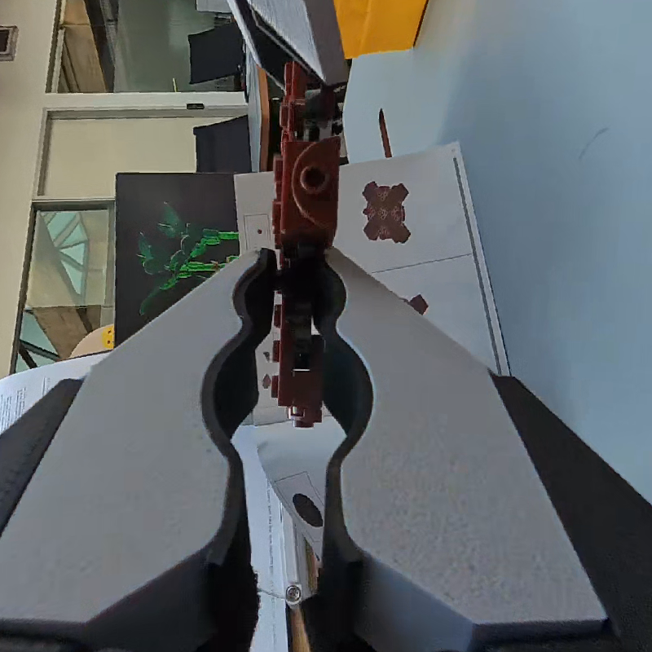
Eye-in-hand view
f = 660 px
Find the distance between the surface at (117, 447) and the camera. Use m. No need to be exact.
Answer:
Approx. 0.08 m
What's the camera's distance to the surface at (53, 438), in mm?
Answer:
Approx. 84 mm
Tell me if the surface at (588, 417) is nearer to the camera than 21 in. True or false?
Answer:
True
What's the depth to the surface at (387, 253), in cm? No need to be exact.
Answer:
Approx. 48 cm
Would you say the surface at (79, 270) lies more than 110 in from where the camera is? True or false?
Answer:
True
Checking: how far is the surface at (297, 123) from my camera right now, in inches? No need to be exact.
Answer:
Approx. 5 in
